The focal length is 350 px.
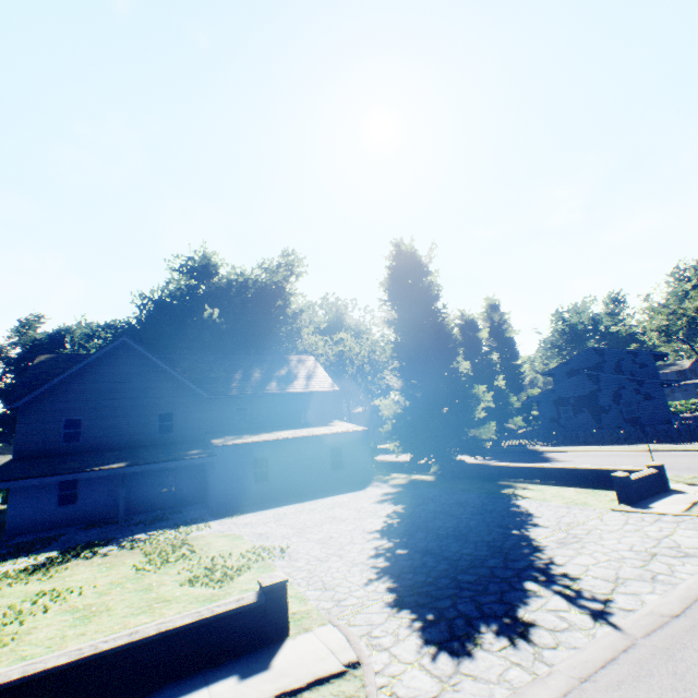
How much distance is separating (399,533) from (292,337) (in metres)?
34.1

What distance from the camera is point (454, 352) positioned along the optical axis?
70.8 ft

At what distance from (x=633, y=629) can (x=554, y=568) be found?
2.27m

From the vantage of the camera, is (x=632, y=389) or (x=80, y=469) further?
(x=632, y=389)

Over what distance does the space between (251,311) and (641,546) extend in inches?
1620

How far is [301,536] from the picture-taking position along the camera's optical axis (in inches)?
484

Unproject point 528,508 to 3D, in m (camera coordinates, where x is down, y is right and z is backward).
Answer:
(5.73, 6.43, -12.51)

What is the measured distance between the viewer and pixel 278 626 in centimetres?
594

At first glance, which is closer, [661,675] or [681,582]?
[661,675]

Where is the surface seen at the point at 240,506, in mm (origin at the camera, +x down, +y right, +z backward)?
(8791, -6054, -19469)

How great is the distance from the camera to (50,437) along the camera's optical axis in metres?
20.6

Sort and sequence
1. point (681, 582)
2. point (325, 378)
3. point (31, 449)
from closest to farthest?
point (681, 582) < point (31, 449) < point (325, 378)

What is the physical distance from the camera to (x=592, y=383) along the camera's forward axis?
3378cm

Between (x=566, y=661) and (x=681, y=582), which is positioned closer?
(x=566, y=661)

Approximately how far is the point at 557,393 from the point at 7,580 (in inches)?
1598

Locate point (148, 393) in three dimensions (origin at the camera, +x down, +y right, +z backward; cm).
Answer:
(297, -1346, -2347)

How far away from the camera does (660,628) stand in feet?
17.0

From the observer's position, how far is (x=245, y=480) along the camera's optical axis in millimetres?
20234

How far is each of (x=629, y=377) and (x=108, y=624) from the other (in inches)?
1536

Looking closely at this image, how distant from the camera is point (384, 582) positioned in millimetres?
7820

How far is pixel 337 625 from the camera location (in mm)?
6129

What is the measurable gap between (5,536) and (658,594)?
27.3 metres

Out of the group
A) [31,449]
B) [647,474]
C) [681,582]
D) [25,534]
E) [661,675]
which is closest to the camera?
[661,675]
